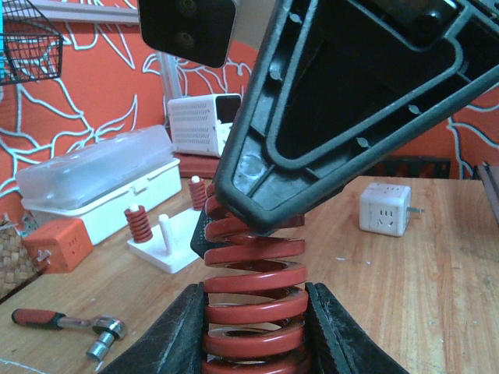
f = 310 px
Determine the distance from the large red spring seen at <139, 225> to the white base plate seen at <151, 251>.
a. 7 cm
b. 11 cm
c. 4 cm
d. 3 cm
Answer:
c.
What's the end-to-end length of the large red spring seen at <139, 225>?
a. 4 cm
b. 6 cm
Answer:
b.
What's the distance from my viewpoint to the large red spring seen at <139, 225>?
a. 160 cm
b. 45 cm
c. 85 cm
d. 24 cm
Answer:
b.
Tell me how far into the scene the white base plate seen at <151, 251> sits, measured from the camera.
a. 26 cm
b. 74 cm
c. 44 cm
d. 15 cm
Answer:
c.
